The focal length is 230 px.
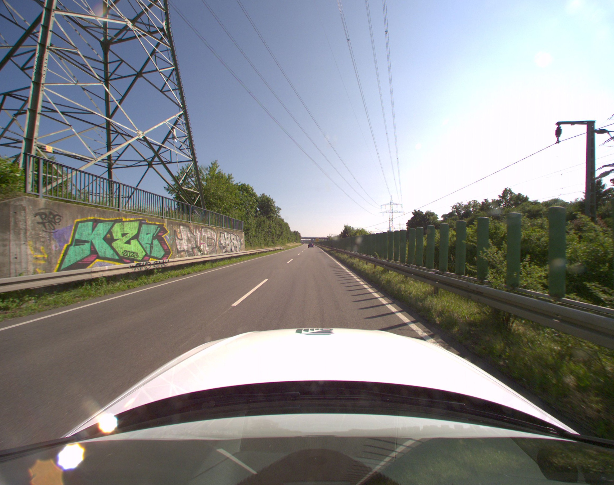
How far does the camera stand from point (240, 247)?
2232 cm

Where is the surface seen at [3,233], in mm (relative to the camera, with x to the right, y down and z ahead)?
(-7330, -169, 5467)

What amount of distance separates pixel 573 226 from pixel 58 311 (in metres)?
45.2

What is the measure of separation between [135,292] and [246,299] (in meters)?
4.11

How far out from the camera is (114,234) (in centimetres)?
833

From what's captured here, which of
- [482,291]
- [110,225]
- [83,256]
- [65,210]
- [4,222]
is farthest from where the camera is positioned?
[110,225]

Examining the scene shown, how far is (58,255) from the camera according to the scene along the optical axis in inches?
254

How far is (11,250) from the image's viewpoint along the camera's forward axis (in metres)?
5.55

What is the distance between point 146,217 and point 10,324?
20.4 ft

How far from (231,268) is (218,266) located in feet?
6.88

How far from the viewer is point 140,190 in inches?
385

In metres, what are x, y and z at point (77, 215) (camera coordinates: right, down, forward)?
(-7.15, -0.79, 7.02)

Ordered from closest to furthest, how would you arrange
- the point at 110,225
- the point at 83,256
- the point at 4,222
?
the point at 4,222
the point at 83,256
the point at 110,225

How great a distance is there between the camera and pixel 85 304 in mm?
5958

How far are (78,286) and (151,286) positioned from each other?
1909 millimetres

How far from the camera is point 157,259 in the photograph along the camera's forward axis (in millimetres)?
10544

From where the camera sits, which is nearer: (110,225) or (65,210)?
(65,210)

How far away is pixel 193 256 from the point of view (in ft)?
41.8

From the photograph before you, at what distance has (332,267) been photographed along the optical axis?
46.3ft

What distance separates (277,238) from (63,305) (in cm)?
5447

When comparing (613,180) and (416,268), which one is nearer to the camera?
(416,268)

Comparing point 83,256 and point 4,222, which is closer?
point 4,222

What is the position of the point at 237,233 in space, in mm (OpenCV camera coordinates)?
(-6996, -754, 21919)
